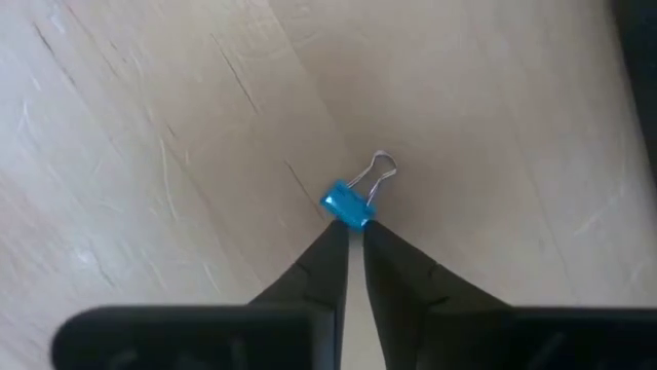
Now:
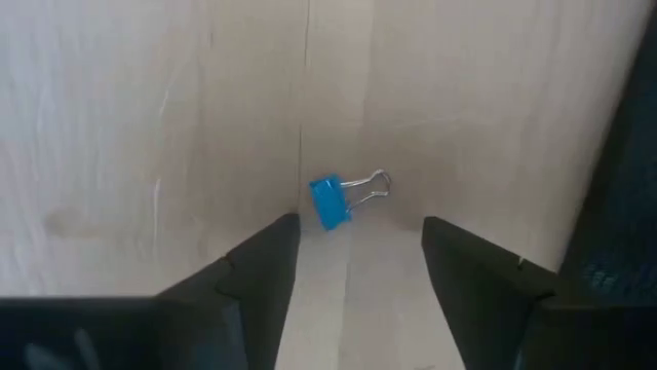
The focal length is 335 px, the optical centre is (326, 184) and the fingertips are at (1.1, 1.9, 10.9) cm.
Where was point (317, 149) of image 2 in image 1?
[310, 168]
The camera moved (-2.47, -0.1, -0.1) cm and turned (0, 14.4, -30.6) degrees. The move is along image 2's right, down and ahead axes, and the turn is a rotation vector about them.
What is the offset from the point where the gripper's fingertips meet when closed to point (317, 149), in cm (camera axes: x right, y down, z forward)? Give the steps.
Match in image 1: (310, 168)
Lens distortion: small
With the camera's turn undone = (310, 168) rotated by (0, -14.4, 30.6) degrees = (238, 139)
Disparity in x = 238 - 317 = -79 px
Pixels from centre = 238 - 326 = -88 px
Depth = (focal length * move right - pixels from centre * move ahead) / disparity = (335 * (-2.47) - (-88) * (-0.1)) / (-79) = (-827.45 - 8.8) / (-79) = -836.25 / (-79) = 10.6 cm
Right of the camera = (x - centre x) * depth / focal length = (317 - 326) * 10.6 / 335 = -0.3 cm
Down from the camera = (y - centre y) * depth / focal length = (149 - 184) * 10.6 / 335 = -1.1 cm
Offset = (right, down, depth) - fingertips = (-0.3, -1.1, 10.6) - (1.1, 1.9, 10.9) = (-1.4, -3.0, -0.3) cm
Would closing now pinch that exact spot? no
